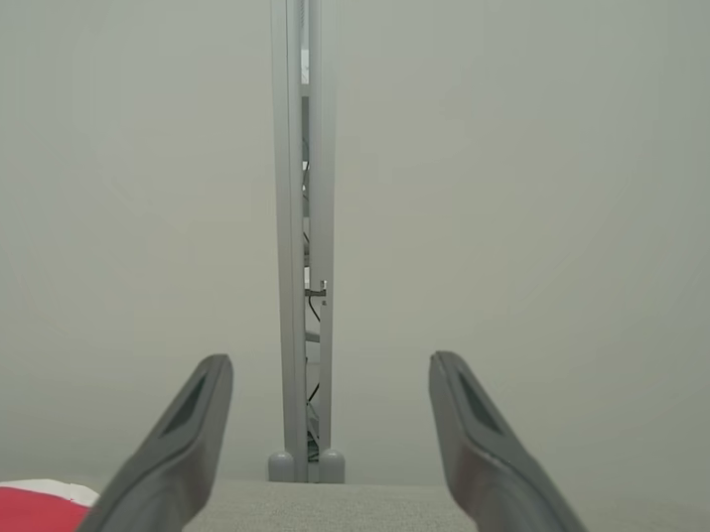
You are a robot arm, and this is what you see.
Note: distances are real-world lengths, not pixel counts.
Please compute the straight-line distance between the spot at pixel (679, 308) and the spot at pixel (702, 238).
My estimate is 0.099 m.

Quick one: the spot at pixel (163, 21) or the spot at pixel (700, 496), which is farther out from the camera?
That's the spot at pixel (700, 496).

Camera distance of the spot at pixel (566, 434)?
The depth is 0.732 m.

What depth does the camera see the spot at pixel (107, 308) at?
Close to 0.670 m.

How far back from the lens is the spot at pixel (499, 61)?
0.645 m or so.

